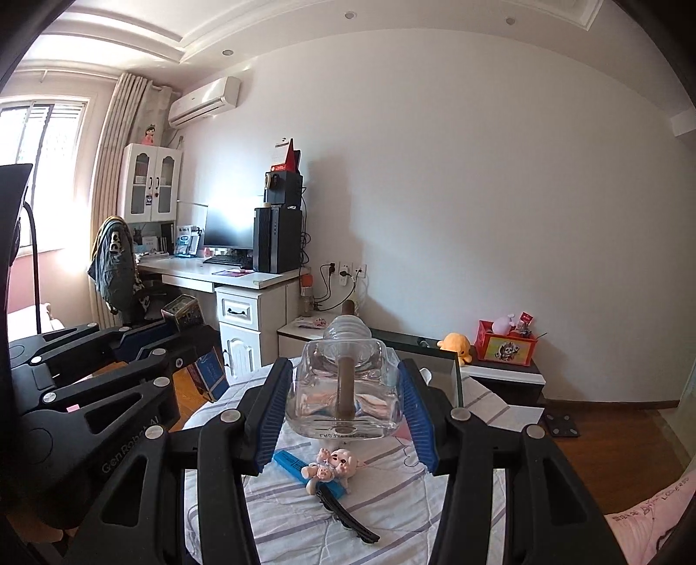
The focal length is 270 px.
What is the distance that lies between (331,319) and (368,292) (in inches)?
10.97

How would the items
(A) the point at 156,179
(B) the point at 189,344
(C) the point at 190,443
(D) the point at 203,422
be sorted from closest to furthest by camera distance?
(C) the point at 190,443
(B) the point at 189,344
(D) the point at 203,422
(A) the point at 156,179

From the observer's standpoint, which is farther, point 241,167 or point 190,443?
point 241,167

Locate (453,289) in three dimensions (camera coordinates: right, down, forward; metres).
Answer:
(0.634, -0.049, 1.447)

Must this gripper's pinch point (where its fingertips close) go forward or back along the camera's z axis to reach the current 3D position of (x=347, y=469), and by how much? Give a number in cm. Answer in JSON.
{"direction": "forward", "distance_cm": 13.2}

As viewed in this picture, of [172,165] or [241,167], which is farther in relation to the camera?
[172,165]

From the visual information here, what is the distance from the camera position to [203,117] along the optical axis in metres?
1.777

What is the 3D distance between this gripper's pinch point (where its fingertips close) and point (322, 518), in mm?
222

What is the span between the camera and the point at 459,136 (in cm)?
125.5

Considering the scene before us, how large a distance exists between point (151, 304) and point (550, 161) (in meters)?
2.772

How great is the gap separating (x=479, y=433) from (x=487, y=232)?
153.1 centimetres

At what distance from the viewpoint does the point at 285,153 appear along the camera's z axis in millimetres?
1349

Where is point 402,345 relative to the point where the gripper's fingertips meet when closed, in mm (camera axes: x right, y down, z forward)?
(129, 69, 442)

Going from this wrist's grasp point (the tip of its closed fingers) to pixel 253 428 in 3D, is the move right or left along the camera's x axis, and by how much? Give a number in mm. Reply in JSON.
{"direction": "left", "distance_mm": 28}

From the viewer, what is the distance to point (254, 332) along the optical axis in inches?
51.04

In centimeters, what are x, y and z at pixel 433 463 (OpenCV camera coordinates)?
(2.6, 4.9, 6.5)

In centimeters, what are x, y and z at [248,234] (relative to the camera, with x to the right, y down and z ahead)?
(-61.5, -41.2, 163.4)

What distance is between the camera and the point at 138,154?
1.512m

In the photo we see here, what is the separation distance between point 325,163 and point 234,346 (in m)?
1.232

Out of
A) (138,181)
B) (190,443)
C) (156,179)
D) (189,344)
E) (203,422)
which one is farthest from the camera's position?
(156,179)

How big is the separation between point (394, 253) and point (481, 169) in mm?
737

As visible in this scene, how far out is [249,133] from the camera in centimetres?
167.7

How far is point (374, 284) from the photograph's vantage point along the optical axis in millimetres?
1595

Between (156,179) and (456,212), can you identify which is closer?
(456,212)

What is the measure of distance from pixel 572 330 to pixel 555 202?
798 millimetres

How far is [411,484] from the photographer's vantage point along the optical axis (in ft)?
0.884

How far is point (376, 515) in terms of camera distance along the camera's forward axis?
0.731 feet
